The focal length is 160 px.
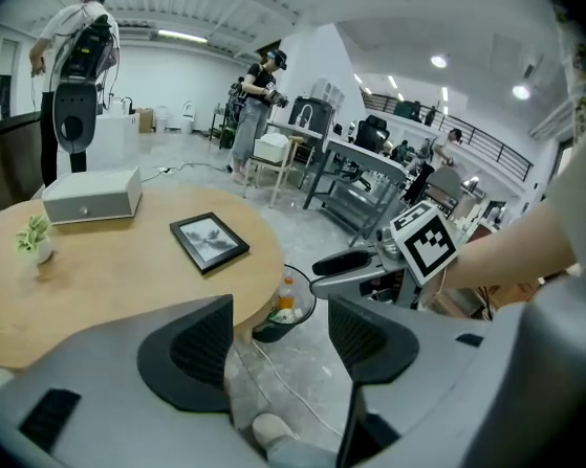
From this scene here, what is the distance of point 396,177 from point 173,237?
1368mm

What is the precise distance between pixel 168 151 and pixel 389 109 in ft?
24.443

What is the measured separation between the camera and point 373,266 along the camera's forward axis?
7.58 inches

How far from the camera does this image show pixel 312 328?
693 millimetres

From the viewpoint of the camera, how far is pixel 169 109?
2921 millimetres

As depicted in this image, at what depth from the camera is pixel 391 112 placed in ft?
15.378

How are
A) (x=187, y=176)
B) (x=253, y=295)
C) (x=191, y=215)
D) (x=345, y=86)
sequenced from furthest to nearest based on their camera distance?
(x=345, y=86)
(x=187, y=176)
(x=191, y=215)
(x=253, y=295)

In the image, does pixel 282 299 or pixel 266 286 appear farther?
pixel 282 299

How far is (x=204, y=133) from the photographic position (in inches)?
152.45

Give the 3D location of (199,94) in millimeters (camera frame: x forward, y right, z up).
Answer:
(3157, -2703, 4086)

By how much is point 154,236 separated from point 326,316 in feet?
2.617

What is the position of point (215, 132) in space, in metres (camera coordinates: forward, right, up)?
(3.576, -2.146, 2.830)

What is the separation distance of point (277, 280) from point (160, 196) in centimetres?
40.5

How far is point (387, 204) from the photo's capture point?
131.0cm

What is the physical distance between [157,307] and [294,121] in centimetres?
277.3

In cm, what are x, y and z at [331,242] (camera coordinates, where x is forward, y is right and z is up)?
(135.4, 33.5, -7.4)

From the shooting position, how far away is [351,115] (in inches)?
158.82

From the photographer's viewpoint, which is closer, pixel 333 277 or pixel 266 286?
pixel 333 277

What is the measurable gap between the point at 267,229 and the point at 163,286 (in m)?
0.273

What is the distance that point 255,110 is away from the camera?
132.7 centimetres

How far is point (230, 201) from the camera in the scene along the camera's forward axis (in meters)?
0.464

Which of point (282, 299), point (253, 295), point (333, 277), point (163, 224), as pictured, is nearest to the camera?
point (333, 277)

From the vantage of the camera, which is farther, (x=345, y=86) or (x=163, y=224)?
(x=345, y=86)
